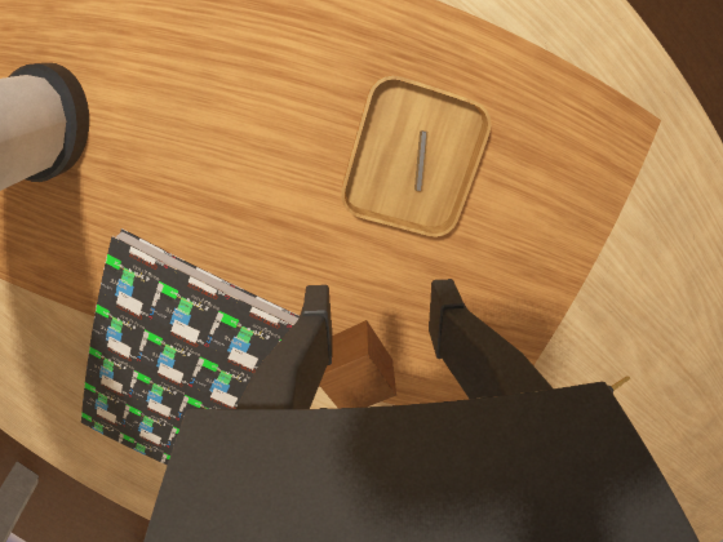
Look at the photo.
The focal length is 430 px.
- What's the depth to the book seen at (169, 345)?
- Maybe 31.7 cm.
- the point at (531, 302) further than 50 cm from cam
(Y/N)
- N
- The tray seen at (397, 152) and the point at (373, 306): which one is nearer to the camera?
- The tray seen at (397, 152) is closer.
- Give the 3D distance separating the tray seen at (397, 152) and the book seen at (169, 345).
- The distance is about 23.0 cm.
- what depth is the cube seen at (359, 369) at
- The camera is 29.2 cm from the cube seen at (359, 369).
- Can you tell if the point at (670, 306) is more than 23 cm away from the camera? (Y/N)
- Y
